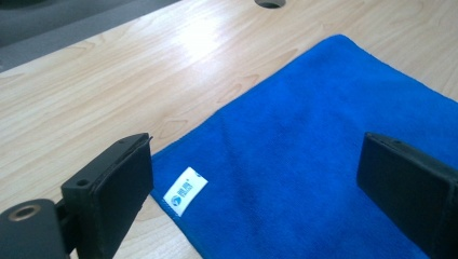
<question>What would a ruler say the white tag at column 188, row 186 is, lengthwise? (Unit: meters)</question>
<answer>approximately 0.034 meters</answer>
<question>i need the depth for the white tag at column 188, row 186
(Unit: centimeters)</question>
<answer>approximately 19.2 centimeters</answer>
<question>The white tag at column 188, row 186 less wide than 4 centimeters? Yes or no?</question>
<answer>yes</answer>
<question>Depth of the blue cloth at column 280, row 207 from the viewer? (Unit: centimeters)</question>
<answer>approximately 18.4 centimeters</answer>
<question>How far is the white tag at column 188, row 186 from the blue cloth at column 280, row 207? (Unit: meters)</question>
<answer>approximately 0.076 meters</answer>
